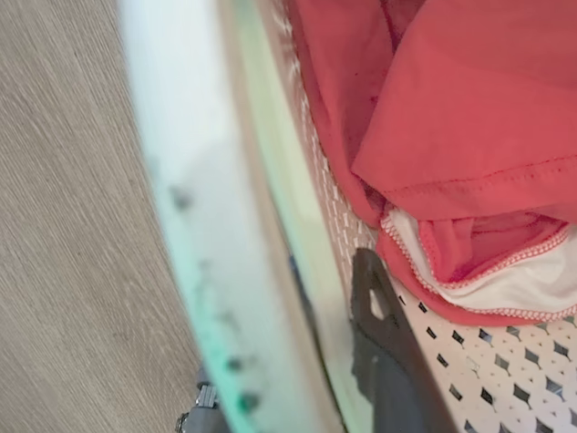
Q: How far is the spot at pixel (489, 387) from where the picture was taken? Tell me briefly.
A: Its depth is about 14.6 centimetres.
Q: Depth to the spot at pixel (417, 5), please. Tell me briefly.
A: About 12.7 centimetres from the camera.
Q: Depth to the spot at pixel (356, 201), please. Tell me briefly.
A: Around 14.4 centimetres.
Q: Can you tell if the spot at pixel (496, 259) is closer to the camera than the spot at pixel (121, 402)? Yes or no?
A: Yes
Q: What's the depth to the spot at pixel (48, 200)? Tell me briefly.
A: I'd estimate 41.3 centimetres.
